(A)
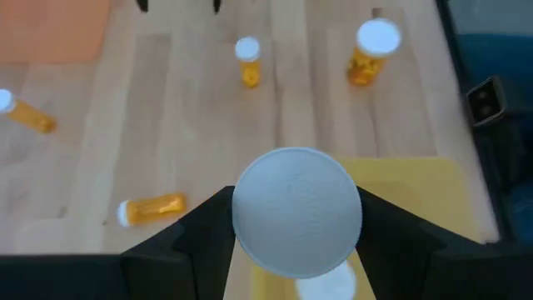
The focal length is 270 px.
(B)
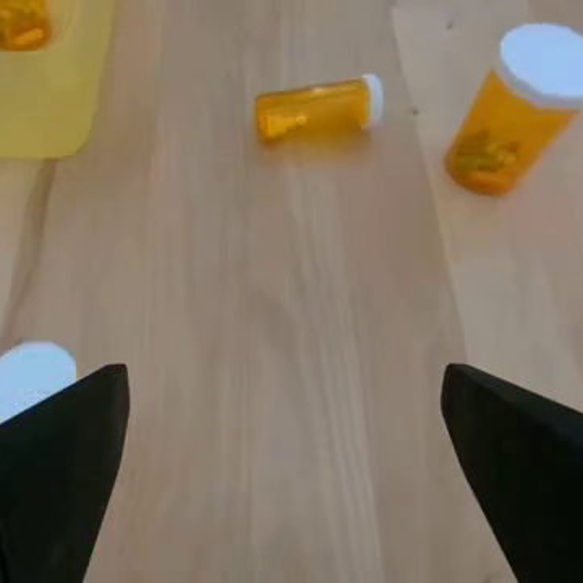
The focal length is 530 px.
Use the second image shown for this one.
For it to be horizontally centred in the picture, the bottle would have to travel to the left.
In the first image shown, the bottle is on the right.
